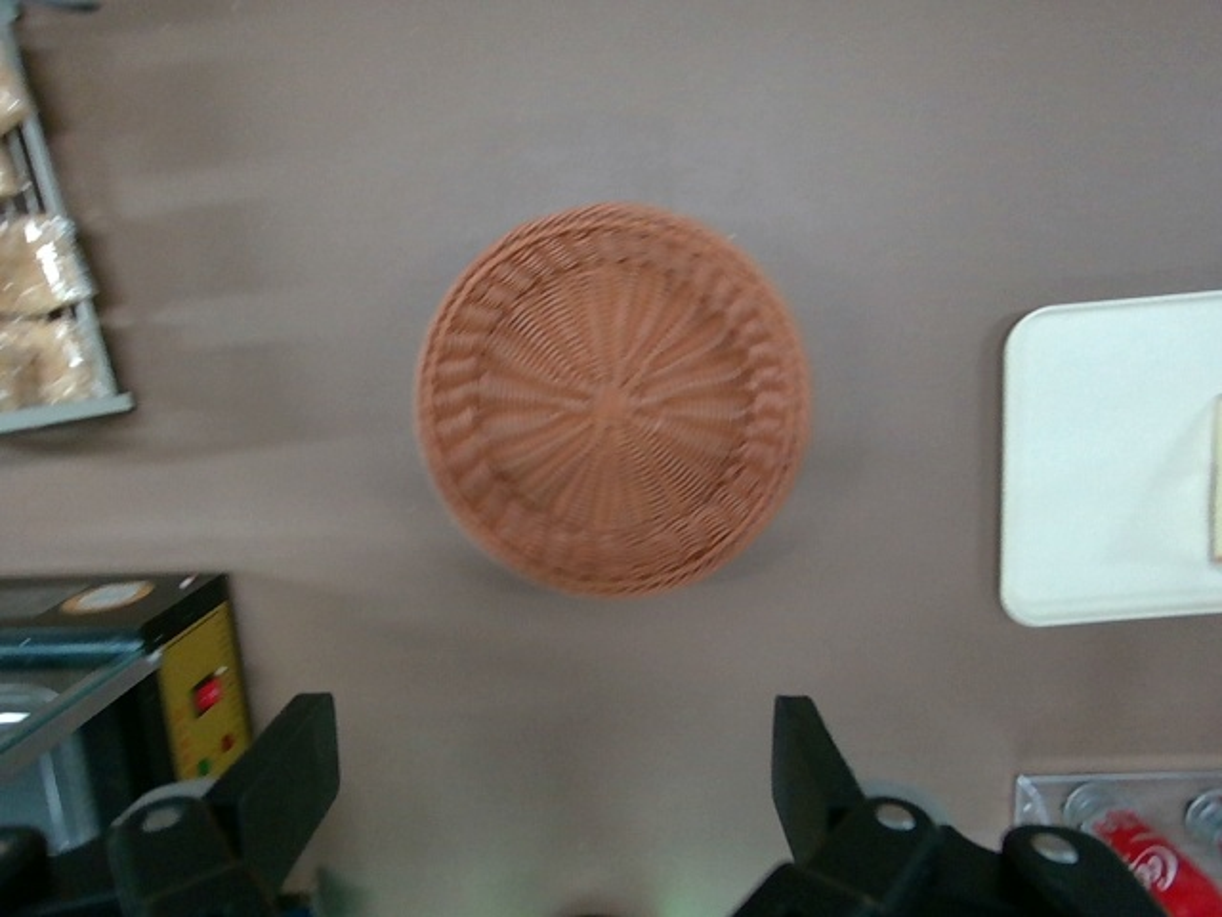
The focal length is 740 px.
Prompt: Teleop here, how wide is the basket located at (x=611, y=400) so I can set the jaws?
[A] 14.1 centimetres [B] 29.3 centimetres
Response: B

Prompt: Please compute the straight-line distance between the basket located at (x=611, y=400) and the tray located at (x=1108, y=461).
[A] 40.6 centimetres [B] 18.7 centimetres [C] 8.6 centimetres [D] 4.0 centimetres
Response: A

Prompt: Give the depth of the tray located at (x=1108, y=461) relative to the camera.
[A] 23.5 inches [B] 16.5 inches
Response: A

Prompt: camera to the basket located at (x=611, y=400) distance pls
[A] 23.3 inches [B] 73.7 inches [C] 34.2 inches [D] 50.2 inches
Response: A

